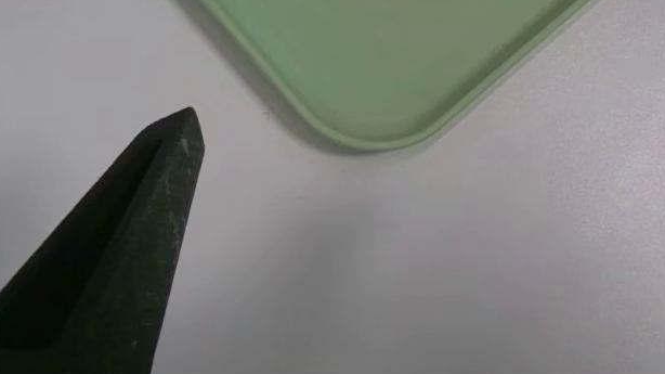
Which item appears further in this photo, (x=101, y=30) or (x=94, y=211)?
(x=101, y=30)

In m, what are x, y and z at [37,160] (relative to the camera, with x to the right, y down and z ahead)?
(-0.100, -0.009, 0.251)

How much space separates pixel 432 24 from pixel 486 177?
0.192 ft

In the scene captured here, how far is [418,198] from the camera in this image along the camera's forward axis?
24.9cm

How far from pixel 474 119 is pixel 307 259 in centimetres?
7.8

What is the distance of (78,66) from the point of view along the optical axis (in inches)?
9.94

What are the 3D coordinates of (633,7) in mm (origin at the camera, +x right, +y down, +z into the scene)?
(113, -68, 250)

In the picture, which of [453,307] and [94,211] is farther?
[453,307]

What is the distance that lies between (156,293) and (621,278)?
0.193 m

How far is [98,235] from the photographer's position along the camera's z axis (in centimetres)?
9.5

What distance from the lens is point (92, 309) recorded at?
0.272ft

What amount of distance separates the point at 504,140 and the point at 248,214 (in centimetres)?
9.5

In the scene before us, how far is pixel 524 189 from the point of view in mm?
248

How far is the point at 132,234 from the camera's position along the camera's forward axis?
0.311ft

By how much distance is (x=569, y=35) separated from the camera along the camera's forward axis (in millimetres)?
250

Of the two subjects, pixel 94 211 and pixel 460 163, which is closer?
pixel 94 211

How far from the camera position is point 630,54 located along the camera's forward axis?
0.818 ft

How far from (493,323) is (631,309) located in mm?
52

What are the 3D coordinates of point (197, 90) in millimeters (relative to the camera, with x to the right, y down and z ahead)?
(-47, -34, 251)

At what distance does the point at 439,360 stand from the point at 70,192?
140 mm

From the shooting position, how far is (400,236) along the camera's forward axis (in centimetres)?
24.8
